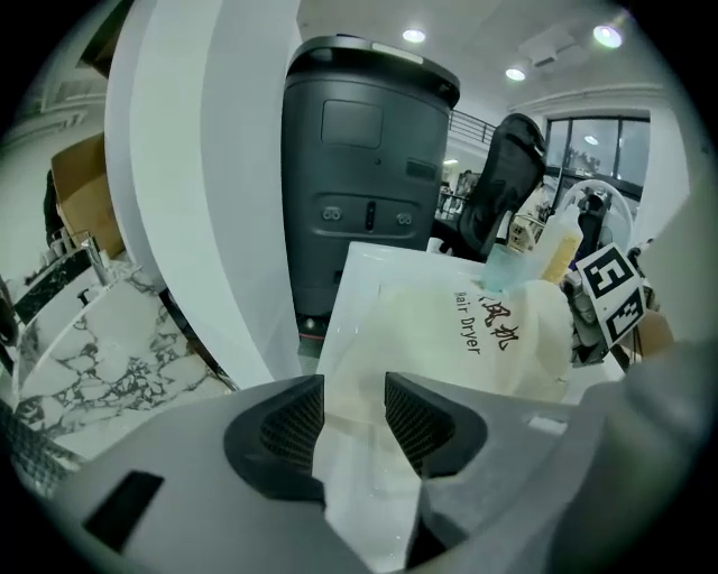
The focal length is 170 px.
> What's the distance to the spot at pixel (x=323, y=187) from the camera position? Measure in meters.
0.420
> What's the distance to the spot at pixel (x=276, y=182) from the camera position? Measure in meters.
0.335
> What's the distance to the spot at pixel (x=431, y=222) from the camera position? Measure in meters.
0.564
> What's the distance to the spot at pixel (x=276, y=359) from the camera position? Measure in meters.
0.468
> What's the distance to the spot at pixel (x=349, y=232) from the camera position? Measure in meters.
0.504
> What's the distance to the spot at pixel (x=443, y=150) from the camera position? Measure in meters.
0.428
